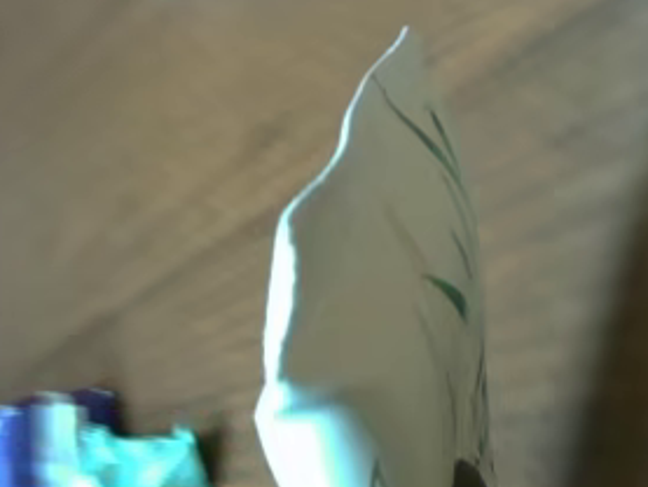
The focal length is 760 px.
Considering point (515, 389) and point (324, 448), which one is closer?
point (324, 448)

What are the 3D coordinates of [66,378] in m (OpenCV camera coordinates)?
(-0.124, 0.065, 0.383)

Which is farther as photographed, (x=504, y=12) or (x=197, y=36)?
(x=197, y=36)

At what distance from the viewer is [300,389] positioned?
67 millimetres

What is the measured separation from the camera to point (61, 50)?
15.30 inches

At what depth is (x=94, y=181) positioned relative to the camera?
36.0 centimetres

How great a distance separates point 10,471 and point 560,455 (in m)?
0.221

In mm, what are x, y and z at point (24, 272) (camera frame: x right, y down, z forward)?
(-158, 15, 421)

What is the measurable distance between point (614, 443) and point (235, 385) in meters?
0.147

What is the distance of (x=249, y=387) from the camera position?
272mm

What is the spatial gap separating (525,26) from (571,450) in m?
0.104

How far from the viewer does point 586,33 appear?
17.3cm

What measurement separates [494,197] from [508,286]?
0.023 metres

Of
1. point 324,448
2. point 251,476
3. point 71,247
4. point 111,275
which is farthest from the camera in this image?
point 71,247

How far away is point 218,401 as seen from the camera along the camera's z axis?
0.285 metres

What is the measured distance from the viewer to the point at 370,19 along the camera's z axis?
0.226 metres

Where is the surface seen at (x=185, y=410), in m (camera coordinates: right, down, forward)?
(-0.053, 0.065, 0.303)

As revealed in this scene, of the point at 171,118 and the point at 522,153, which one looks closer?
the point at 522,153

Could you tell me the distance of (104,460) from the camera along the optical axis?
307 millimetres

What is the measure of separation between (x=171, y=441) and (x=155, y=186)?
0.103 meters

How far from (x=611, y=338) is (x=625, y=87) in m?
0.057

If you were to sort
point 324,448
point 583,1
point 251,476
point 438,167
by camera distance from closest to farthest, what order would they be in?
point 324,448
point 438,167
point 583,1
point 251,476

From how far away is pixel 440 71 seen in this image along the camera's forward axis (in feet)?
0.676
